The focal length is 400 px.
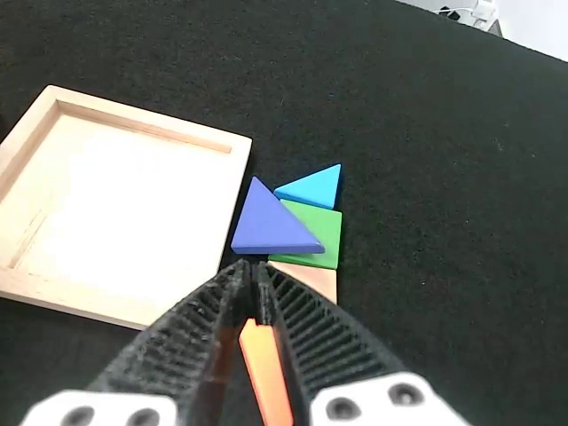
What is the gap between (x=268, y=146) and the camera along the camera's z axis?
0.804 feet

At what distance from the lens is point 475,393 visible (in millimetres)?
191

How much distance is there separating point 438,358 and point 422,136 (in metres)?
0.147

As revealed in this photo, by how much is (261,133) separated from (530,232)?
17.7 centimetres

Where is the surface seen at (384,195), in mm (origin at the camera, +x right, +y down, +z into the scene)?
(64, -7, 243)

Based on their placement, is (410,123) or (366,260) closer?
(366,260)

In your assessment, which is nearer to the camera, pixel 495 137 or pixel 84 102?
pixel 84 102

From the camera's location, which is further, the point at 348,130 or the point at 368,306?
the point at 348,130

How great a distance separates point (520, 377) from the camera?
199 millimetres

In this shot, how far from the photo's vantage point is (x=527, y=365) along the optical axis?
0.204 m

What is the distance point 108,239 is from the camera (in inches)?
7.68

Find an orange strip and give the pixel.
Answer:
(262,359)

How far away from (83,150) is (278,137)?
111mm

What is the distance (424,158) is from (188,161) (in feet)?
0.498

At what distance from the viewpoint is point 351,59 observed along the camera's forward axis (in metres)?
0.305

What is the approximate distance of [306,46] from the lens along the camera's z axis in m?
0.304

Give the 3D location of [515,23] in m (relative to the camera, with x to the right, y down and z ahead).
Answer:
(0.474, -0.368, 0.809)

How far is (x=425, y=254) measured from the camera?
226mm
